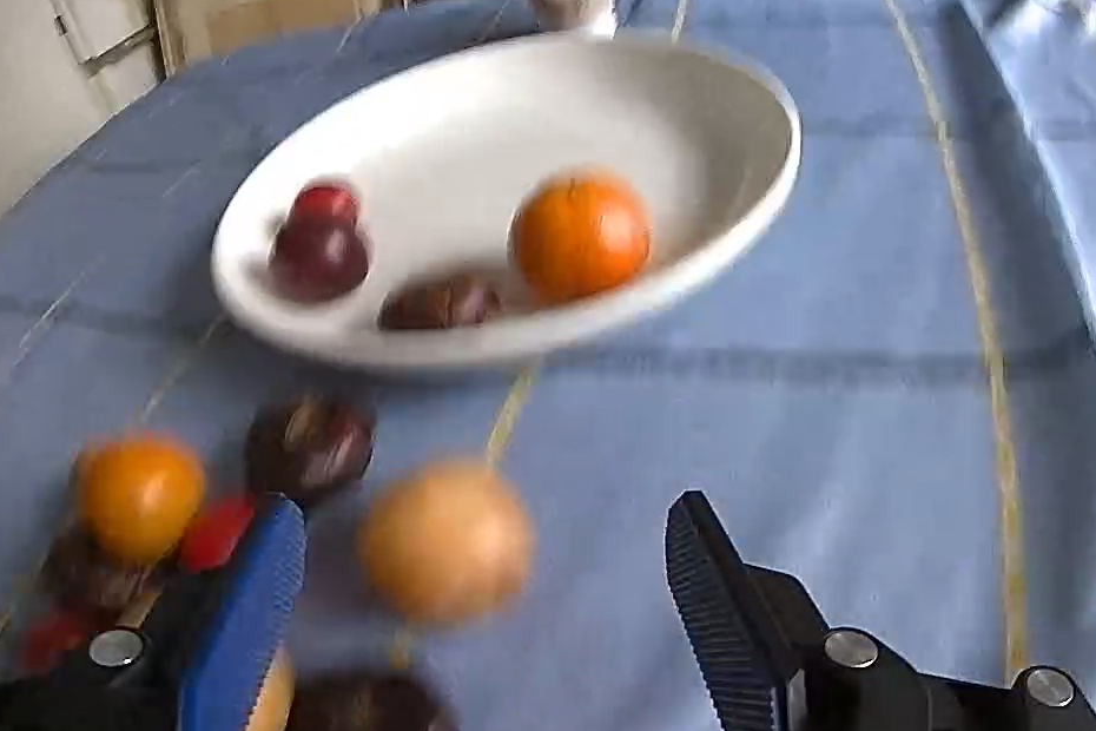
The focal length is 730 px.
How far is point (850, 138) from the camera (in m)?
0.31
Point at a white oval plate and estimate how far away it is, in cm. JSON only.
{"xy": [720, 109], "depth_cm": 31.7}
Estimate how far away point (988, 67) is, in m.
0.31
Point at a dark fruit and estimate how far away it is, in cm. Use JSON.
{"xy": [443, 303], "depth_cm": 23.3}
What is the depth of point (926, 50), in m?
0.37
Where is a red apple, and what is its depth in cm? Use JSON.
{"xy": [322, 250], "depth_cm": 27.5}
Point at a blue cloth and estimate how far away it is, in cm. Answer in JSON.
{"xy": [1015, 403], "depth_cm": 17.9}
